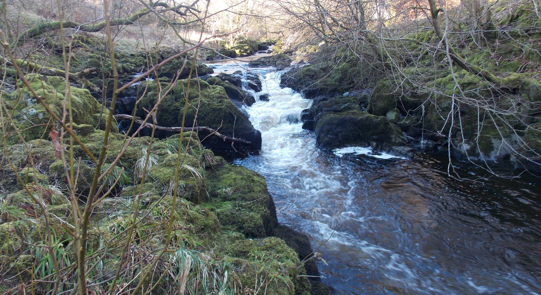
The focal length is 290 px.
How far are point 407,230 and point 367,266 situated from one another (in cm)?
126

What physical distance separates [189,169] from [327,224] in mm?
2573

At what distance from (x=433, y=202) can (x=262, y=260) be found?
4241 mm

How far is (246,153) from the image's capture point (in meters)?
8.31

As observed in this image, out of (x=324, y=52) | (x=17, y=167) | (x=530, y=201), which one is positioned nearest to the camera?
(x=17, y=167)

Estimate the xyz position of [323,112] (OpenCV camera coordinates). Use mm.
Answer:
(1775, -1174, 9812)

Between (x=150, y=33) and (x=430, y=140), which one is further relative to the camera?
(x=430, y=140)

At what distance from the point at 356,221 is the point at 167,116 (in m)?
6.29

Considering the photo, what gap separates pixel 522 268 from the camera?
3.91m

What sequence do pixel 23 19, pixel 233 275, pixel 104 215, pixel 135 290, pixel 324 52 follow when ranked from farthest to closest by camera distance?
pixel 324 52
pixel 23 19
pixel 104 215
pixel 233 275
pixel 135 290

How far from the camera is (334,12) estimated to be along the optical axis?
213 inches

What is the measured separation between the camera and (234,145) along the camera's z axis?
8.48m

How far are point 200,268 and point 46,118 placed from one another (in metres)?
4.10

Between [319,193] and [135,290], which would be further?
[319,193]

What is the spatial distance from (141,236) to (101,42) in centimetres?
398

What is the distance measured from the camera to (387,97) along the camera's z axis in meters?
9.30

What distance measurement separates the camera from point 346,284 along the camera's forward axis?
3635 millimetres

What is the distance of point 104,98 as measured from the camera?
214 cm

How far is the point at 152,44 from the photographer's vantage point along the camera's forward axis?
8.81 metres

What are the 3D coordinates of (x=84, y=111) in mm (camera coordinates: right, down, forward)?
(-3508, -672, 5492)

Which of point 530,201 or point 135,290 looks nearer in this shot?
point 135,290

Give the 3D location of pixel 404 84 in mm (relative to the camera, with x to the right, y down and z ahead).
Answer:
(3539, -1670, 7707)

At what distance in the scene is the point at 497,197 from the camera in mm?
5523
